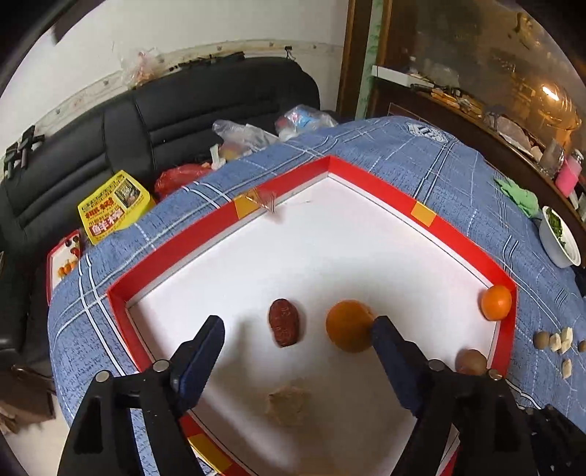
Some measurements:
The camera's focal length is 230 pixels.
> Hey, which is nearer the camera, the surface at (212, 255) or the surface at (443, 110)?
surface at (212, 255)
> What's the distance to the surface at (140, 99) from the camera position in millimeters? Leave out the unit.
574
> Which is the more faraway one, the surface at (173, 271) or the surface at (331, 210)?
surface at (331, 210)
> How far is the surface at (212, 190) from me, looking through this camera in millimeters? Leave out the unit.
216
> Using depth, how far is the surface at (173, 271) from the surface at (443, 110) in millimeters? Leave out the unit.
986
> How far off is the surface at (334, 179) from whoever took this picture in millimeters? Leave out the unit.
252
